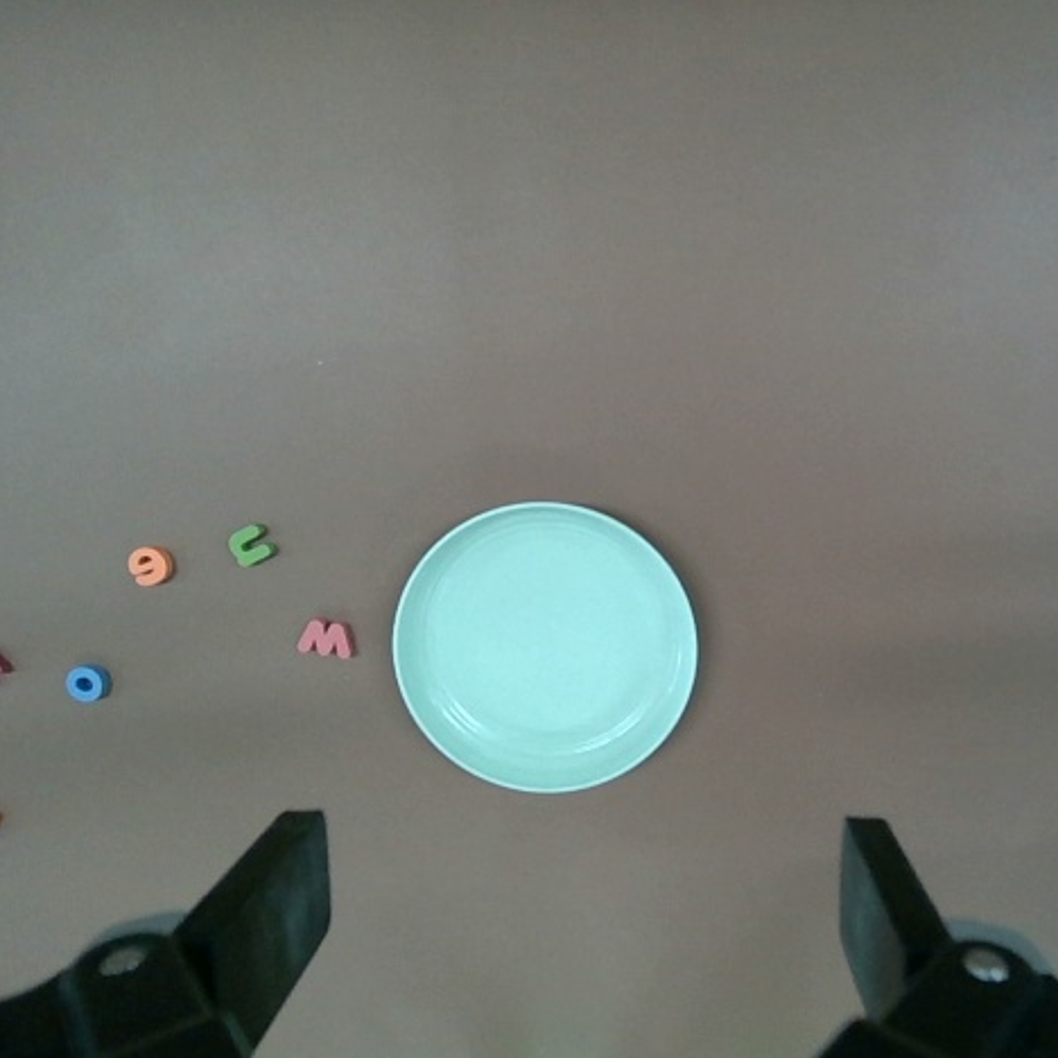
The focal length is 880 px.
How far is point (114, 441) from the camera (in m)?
0.574
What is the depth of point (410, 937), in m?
0.635
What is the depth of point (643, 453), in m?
0.571
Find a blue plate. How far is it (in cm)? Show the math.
Position in the image: (545, 649)
Edges: (394, 646), (695, 646)
Apparent span = 695 - 394 = 301 px
Real span ≈ 19.7 cm
Distance from the camera = focal length · real span / apparent span = 880 · 19.7 / 301 = 57.6 cm
